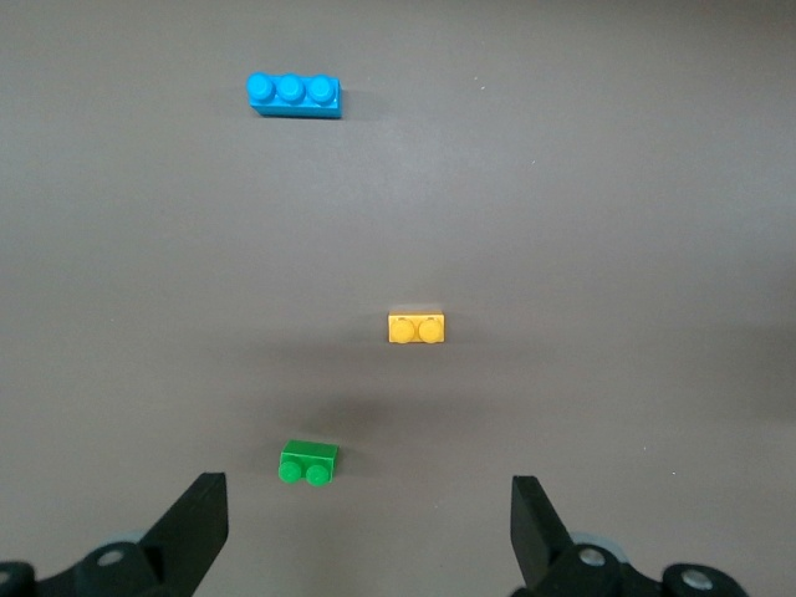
Relative to the jaws, the side-to-side position of the yellow block seen at (413, 326) is 2.2 cm to the right.
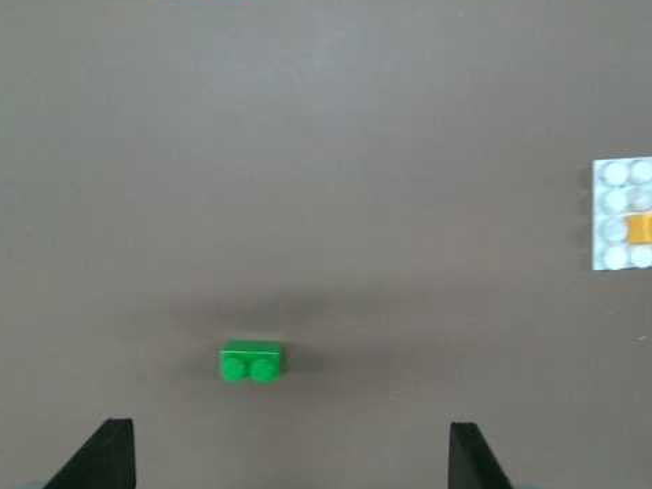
Relative to the jaws, the side-to-side position of the green two-stud brick seen at (255, 360) is 6.8 cm to the left.
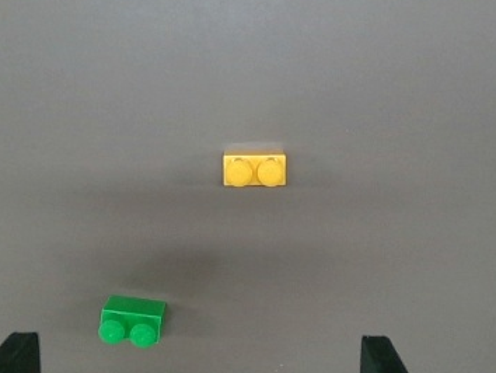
Relative to the jaws, the side-to-side position of the yellow block seen at (247, 170) is 2.0 cm to the right.
